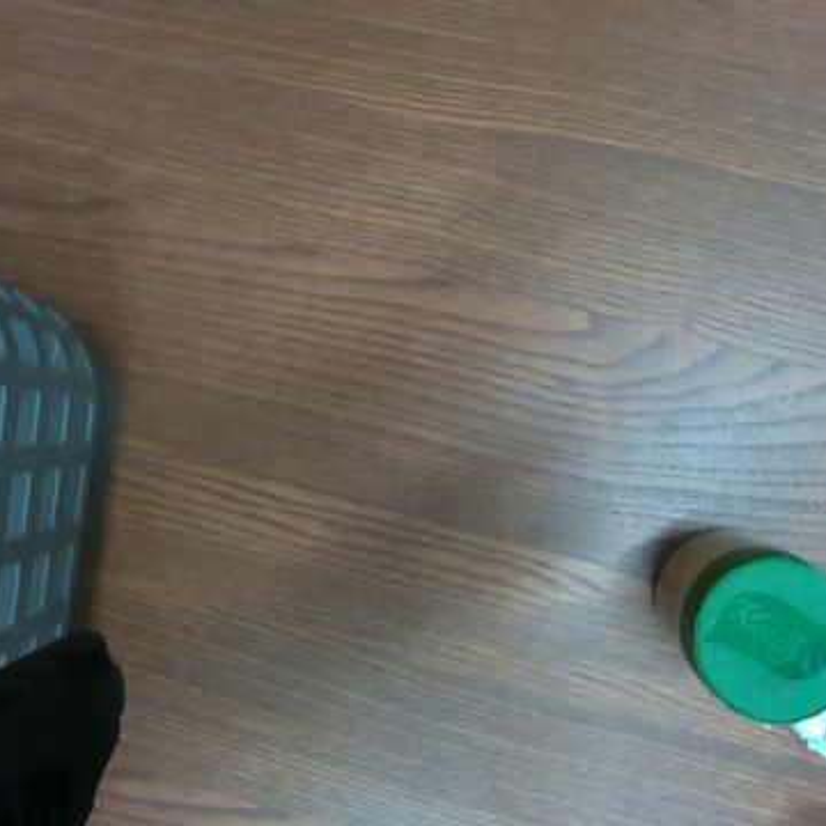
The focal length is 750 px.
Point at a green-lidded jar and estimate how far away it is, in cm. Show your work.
Pixel: (753, 606)
Edges: (719, 697), (790, 555)
Span in pixels = sqrt((790 - 719)^2 + (697 - 555)^2) = 159 px
True span ≈ 6.2 cm
Distance = focal length * true span / span in pixels = 750 * 6.2 / 159 = 29.2 cm
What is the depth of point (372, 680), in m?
0.38
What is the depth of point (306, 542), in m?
0.38
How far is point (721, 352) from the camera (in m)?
0.38
